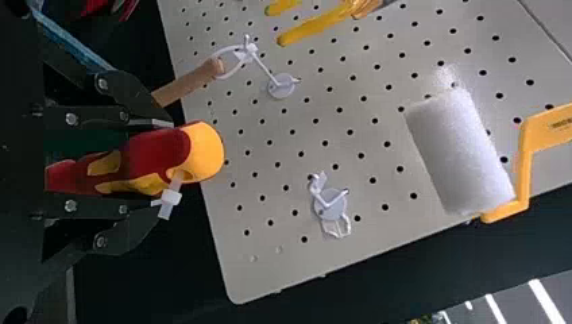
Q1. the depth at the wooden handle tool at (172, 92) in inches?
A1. 11.2 inches

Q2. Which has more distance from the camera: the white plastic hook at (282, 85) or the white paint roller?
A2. The white plastic hook

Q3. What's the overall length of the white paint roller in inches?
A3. 3.1 inches

